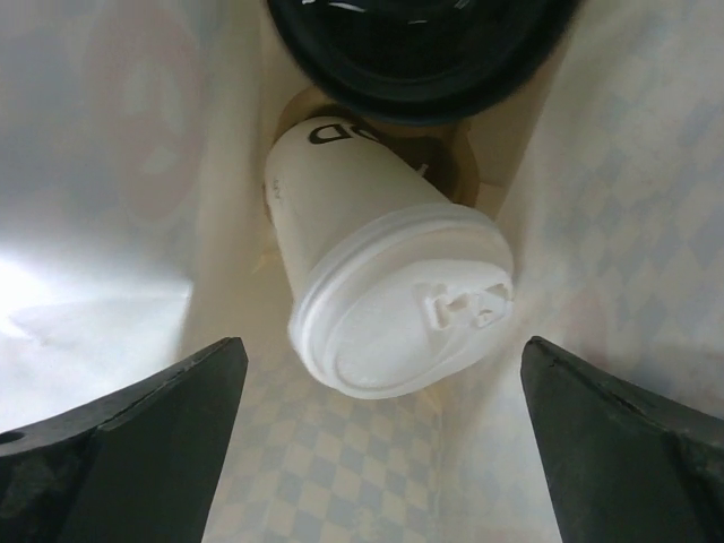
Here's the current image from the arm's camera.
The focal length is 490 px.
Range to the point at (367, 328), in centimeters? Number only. 16.4
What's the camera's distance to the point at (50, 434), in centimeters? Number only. 7.5
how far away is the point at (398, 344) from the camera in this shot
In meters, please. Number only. 0.172
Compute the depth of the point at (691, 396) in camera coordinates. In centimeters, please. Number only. 10.0
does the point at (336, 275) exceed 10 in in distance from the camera no
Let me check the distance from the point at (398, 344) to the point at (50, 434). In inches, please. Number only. 4.5
